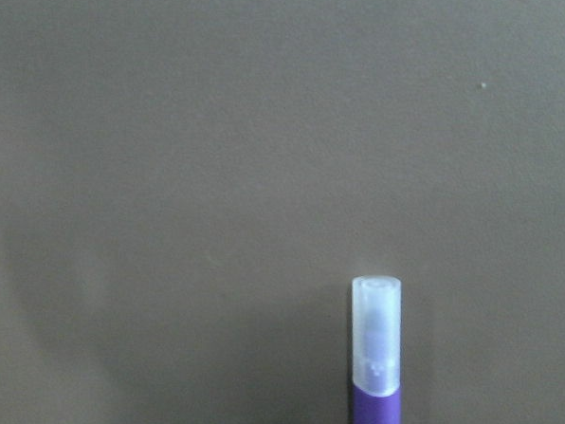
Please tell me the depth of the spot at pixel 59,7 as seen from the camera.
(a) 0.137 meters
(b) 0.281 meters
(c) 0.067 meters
(a)
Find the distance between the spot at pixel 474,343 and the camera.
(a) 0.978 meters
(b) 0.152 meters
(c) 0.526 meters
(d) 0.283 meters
(b)
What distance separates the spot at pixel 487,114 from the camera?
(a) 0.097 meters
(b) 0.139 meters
(b)
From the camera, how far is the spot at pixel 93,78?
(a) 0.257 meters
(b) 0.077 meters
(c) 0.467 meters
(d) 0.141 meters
(d)
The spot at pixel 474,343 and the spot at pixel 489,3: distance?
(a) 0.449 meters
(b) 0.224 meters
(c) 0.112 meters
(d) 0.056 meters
(c)
